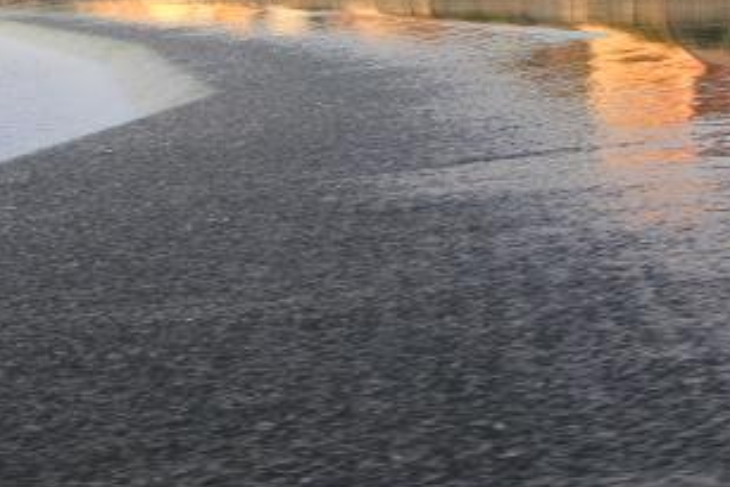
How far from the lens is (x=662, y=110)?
21150 mm

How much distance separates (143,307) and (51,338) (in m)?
0.92

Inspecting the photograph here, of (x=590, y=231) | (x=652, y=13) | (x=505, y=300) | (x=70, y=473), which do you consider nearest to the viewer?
(x=70, y=473)

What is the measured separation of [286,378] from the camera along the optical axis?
27.4 ft

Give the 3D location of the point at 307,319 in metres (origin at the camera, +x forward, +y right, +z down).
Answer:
(9.75, -0.39, 0.51)

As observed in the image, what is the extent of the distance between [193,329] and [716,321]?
338cm

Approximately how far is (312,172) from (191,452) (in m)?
9.76

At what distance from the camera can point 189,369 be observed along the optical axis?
8.62 m

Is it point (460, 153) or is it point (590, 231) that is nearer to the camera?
point (590, 231)

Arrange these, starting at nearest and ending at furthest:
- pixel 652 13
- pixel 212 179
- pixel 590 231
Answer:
pixel 590 231 < pixel 212 179 < pixel 652 13

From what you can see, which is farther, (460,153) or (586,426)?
(460,153)

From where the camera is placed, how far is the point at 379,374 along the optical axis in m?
8.37

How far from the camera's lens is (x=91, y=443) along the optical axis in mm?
7378

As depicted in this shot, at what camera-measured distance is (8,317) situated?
33.3 ft

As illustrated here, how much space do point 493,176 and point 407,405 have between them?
27.3 feet

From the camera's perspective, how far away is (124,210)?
14.6m

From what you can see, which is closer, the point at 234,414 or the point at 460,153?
the point at 234,414

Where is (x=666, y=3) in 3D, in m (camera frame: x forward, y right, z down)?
(65.63, 13.80, -10.99)

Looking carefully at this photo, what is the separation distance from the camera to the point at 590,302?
988 centimetres

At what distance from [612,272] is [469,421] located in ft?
12.0

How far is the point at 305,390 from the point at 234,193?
24.6 ft

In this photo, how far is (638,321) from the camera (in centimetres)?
934

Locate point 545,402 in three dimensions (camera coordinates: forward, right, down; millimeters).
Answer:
(7664, 945, 830)
